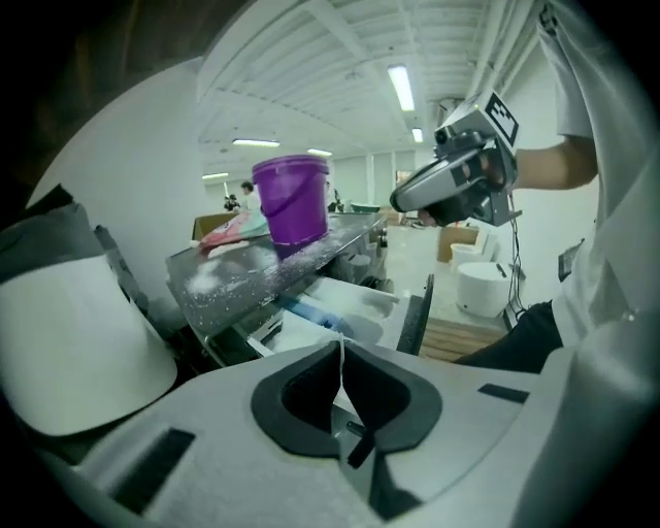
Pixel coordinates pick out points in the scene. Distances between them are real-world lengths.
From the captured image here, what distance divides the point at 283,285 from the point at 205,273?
171 mm

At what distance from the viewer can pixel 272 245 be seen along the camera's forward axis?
31.7 cm

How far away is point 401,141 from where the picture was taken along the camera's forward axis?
3.941 m

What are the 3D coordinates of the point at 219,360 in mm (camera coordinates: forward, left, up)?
(118, 114, -95)

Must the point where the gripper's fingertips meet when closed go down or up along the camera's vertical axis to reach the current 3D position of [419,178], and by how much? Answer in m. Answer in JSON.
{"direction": "up", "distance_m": 0.142}

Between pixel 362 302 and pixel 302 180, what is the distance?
0.230m

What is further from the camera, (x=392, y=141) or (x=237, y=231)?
(x=392, y=141)

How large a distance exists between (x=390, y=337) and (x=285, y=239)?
0.861 feet

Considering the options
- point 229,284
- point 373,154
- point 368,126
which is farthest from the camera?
point 373,154

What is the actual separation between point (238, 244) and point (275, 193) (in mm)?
186

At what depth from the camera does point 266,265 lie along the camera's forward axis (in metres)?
0.229

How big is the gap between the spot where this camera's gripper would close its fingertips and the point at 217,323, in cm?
12.3

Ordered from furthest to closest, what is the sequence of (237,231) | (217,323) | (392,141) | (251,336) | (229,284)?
1. (392,141)
2. (237,231)
3. (229,284)
4. (251,336)
5. (217,323)

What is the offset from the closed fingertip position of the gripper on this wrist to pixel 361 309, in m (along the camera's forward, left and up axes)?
(0.101, -0.028, -0.010)

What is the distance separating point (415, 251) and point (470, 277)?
1.790 m

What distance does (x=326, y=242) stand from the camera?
292mm

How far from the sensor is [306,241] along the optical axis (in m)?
0.313

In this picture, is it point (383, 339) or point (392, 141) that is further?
point (392, 141)

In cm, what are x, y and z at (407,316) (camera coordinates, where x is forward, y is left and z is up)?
(17.7, -8.9, -6.4)

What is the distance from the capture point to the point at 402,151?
14.604ft

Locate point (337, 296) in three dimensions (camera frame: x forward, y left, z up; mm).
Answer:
(236, -3, -49)

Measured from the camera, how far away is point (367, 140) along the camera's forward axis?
398.2 centimetres

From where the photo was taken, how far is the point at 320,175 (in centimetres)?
27.8

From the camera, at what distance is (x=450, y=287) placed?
1.840 m

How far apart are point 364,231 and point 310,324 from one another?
0.238 meters

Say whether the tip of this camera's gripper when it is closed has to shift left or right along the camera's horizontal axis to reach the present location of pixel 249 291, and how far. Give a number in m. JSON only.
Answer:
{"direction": "left", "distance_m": 0.110}

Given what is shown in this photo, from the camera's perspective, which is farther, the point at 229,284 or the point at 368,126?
the point at 368,126
